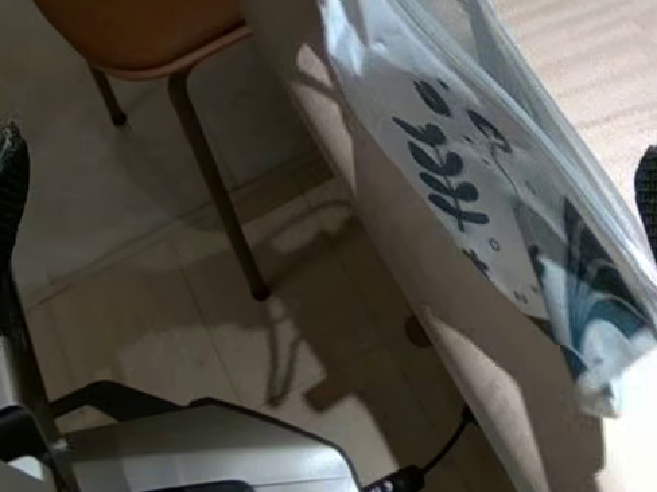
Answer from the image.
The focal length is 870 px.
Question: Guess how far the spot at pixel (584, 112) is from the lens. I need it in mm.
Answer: 353 mm

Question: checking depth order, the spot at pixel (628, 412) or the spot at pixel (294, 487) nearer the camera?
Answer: the spot at pixel (628, 412)

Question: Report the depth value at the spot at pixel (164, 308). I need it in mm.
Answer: 1266 mm

